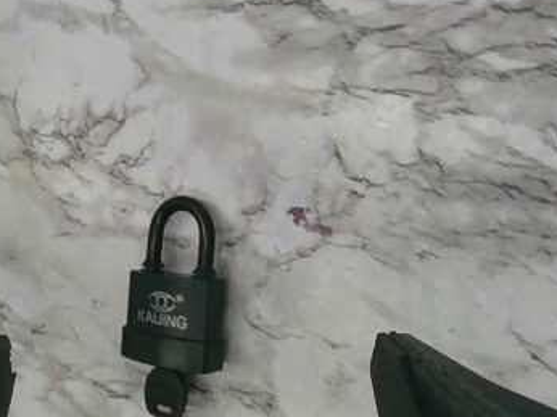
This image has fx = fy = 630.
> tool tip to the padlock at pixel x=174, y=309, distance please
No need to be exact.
Around 17 centimetres to the padlock at pixel x=174, y=309.
